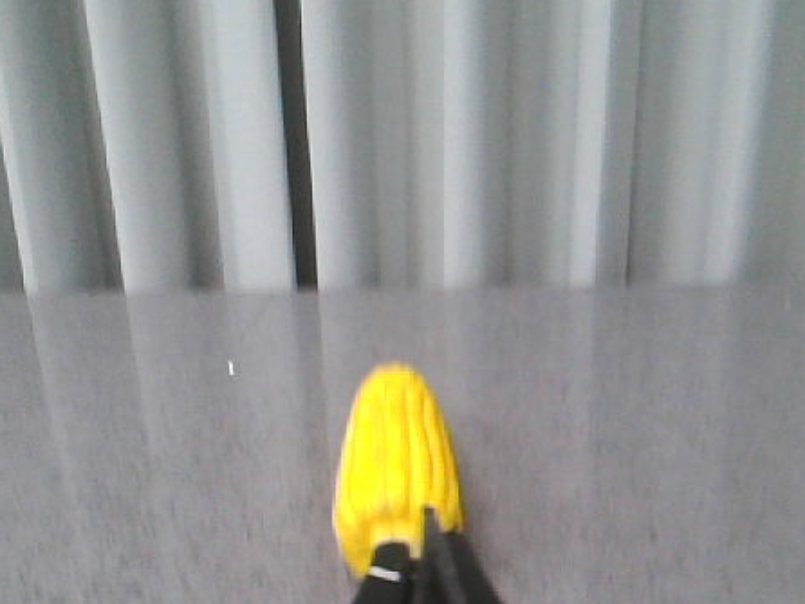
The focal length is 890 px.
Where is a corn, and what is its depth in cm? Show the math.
Location: (399, 458)
Endpoints: (338, 474), (455, 458)
Apparent span = √((455 − 338)² + (474 − 458)²) = 118 px
True span ≈ 5.0 cm
Distance = focal length × true span ÷ apparent span = 890 × 5.0 ÷ 118 = 37.7 cm
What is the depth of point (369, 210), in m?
0.761
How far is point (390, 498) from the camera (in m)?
0.331
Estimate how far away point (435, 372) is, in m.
0.578
